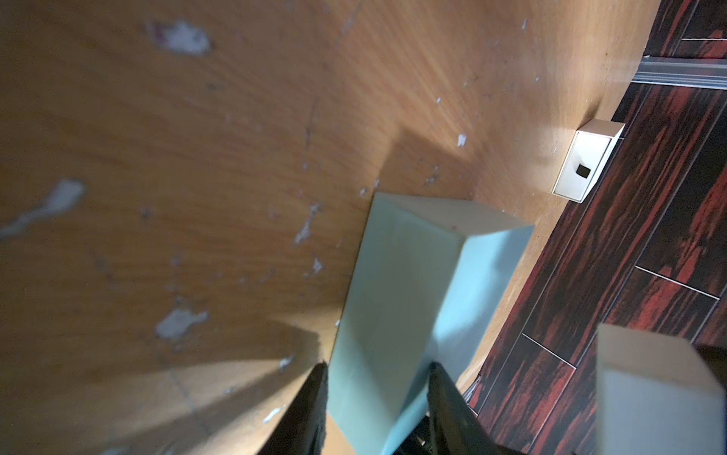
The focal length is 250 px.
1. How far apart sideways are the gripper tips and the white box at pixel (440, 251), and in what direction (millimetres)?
In the left-right direction, the white box at pixel (440, 251) is displaced from the claw by 20 millimetres right.
